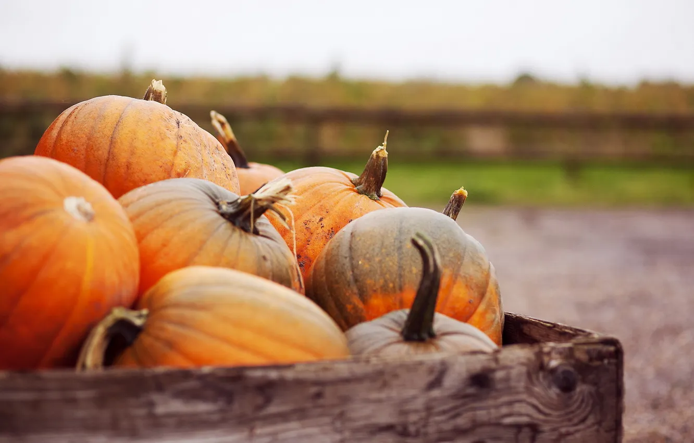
range to the curved pumpkin stem at x=424, y=293 (cm)	109.8
